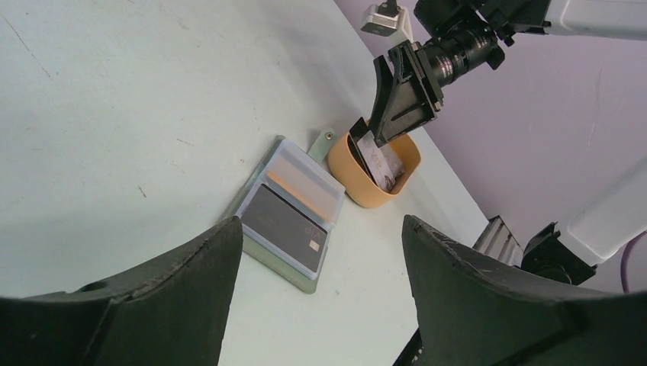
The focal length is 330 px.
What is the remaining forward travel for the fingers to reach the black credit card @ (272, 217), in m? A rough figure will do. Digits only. 0.09
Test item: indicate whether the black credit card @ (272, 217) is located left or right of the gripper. left
